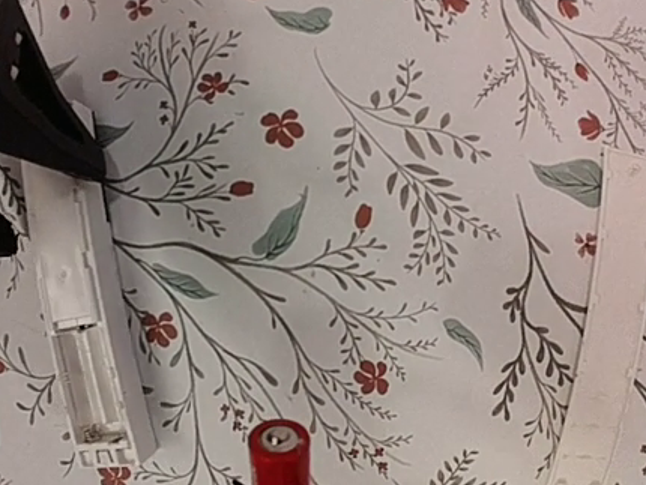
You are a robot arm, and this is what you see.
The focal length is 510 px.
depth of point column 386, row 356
about 194 mm
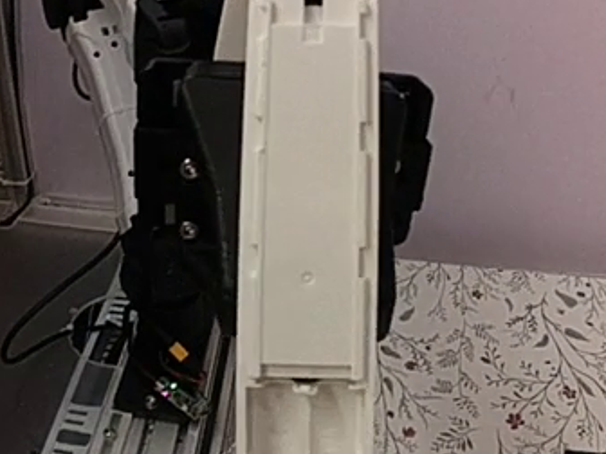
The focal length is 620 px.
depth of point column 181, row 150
about 196 mm
